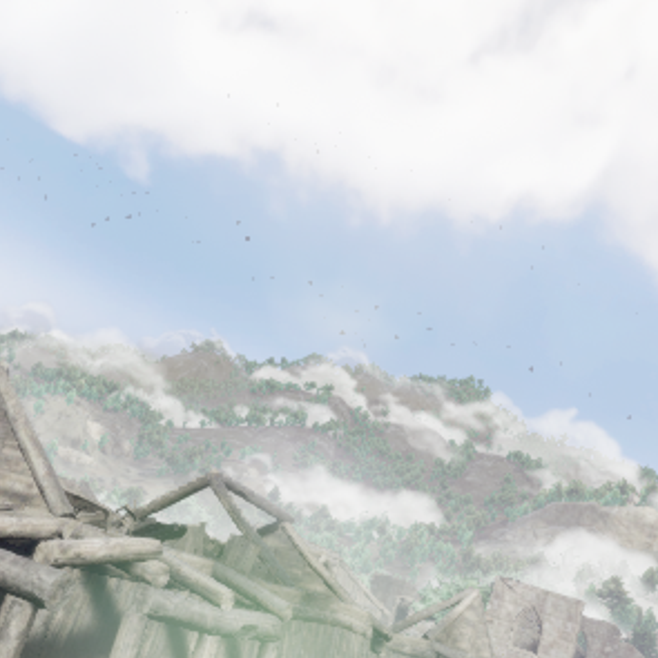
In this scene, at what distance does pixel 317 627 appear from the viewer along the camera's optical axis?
21.5 meters

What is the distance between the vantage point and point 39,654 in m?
12.8

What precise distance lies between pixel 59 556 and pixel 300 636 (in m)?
11.6

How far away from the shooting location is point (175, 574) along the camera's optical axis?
48.6 feet

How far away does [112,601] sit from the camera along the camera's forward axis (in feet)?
47.3

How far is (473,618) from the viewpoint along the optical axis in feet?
111

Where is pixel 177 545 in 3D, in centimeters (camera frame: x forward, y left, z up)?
(1914, 419, -609)

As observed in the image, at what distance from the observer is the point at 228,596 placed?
560 inches

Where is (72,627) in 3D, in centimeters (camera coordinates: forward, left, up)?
(1353, 507, -597)

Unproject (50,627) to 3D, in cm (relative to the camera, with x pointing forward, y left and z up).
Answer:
(1307, 532, -577)

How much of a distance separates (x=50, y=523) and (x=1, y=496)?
222 centimetres

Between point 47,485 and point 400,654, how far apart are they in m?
21.4

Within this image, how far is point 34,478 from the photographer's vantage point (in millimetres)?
14814

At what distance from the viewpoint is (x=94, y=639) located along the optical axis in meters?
14.0

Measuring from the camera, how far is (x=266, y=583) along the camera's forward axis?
19230 mm
